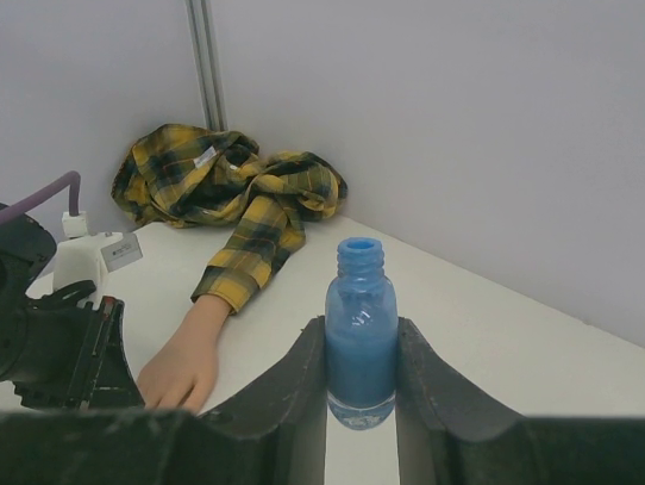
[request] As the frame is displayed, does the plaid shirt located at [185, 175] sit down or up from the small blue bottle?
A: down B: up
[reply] B
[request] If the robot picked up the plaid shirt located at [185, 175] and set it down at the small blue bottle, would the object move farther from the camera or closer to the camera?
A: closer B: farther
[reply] A
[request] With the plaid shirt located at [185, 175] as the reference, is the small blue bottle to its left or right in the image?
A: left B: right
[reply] B
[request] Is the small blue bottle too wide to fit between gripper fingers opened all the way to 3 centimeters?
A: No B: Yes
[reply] A
